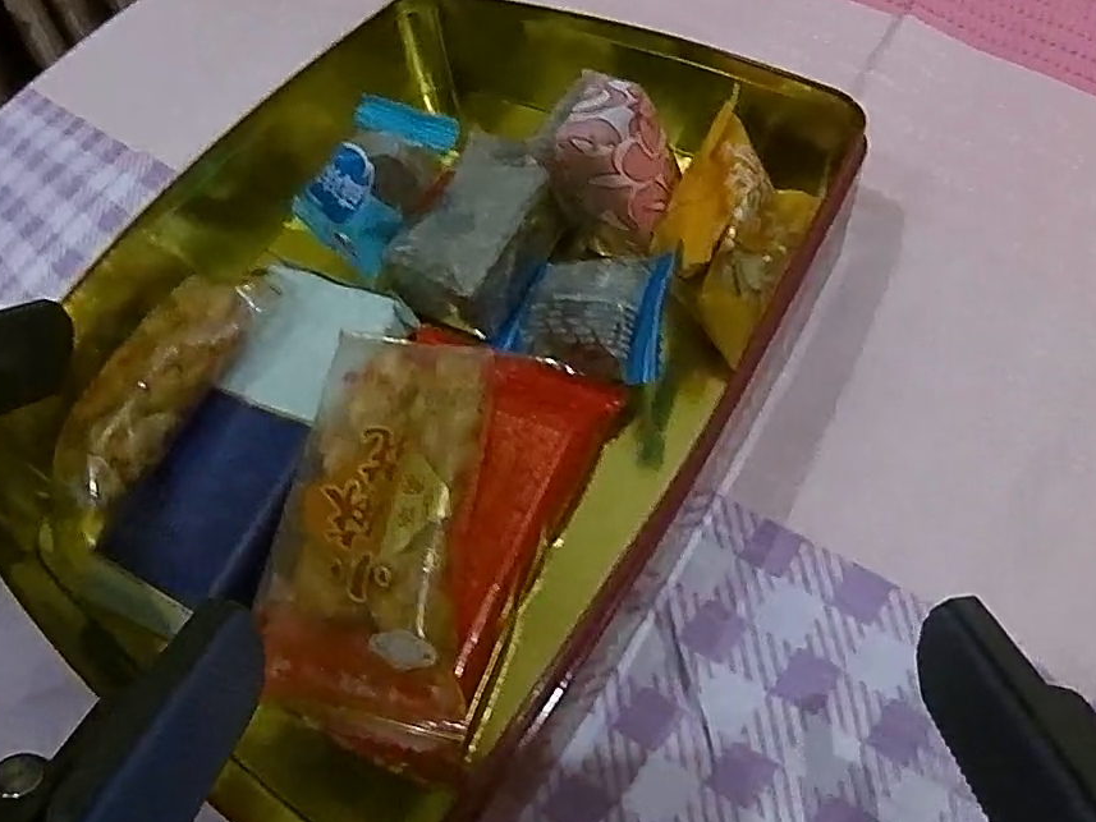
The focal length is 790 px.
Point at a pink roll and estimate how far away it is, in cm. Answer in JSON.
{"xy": [610, 150], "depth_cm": 20.9}
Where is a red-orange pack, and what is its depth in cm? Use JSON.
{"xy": [391, 520], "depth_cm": 16.8}
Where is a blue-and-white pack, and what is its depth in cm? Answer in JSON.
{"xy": [251, 431], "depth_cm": 20.1}
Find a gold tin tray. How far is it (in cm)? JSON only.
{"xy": [455, 47], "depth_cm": 27.9}
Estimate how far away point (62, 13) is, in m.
0.76
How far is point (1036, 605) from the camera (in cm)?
17.5
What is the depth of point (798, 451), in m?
0.20
